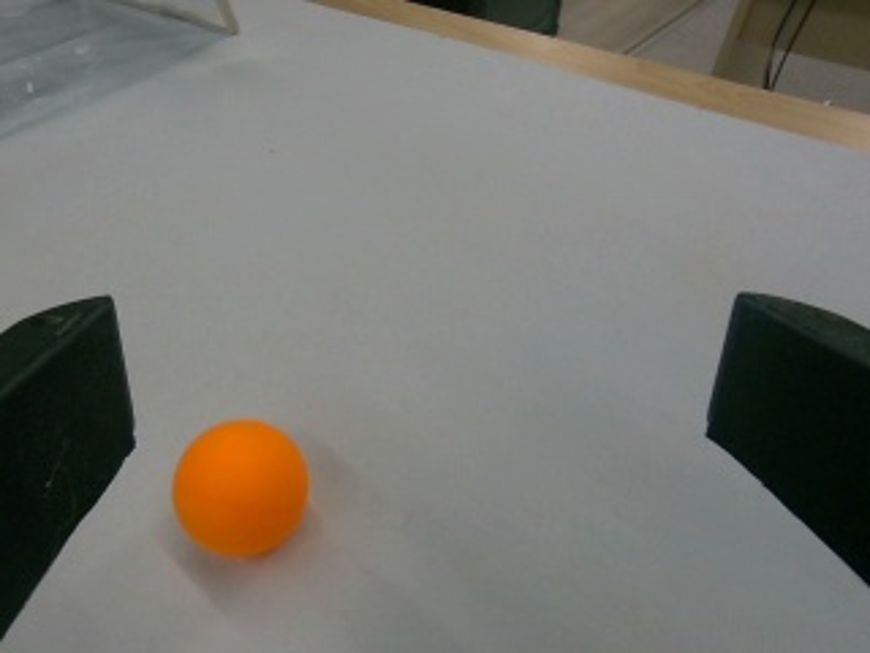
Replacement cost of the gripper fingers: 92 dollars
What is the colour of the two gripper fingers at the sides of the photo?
The gripper fingers are black.
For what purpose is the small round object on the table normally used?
Playing games such as table tennis.
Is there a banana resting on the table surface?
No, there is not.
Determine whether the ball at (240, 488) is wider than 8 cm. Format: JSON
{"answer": false}
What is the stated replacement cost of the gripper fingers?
The stated replacement cost is 92 dollars.
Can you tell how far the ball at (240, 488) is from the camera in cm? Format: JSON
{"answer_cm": 16.4}
